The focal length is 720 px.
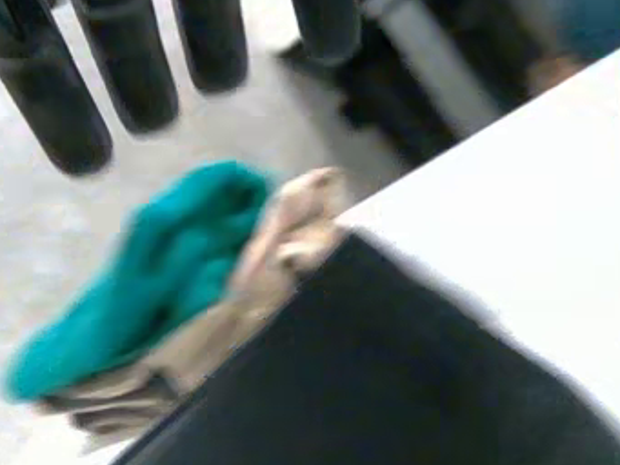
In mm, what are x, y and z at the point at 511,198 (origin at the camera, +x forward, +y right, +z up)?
(426, 121, 20)

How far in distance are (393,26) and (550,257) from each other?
4.192 ft

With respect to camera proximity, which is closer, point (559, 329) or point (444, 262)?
point (559, 329)

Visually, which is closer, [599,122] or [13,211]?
[599,122]

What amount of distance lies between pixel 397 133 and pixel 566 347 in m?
1.65

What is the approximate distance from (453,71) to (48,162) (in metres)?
0.92

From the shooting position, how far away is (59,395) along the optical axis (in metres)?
0.53

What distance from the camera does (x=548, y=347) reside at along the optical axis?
0.935ft

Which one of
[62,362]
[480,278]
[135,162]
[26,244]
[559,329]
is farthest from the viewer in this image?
[135,162]

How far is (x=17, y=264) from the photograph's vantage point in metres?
0.88

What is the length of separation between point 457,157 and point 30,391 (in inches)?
14.58

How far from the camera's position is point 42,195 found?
95.9 cm

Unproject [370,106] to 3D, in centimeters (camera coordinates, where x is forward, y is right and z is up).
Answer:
(186.5, 15.6, 32.6)

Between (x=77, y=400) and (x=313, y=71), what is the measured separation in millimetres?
1371

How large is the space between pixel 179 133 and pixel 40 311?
472 millimetres

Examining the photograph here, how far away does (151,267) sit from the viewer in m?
0.48

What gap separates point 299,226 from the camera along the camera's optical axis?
0.55 metres

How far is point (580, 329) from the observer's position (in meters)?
0.28

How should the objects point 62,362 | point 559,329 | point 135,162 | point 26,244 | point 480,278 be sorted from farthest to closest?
point 135,162 > point 26,244 > point 62,362 > point 480,278 > point 559,329

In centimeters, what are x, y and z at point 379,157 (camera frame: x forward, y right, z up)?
(185.5, 17.9, 19.3)

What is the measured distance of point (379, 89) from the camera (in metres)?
1.84

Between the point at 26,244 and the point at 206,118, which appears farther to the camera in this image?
the point at 206,118

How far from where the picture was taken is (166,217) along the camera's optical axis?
0.49 m
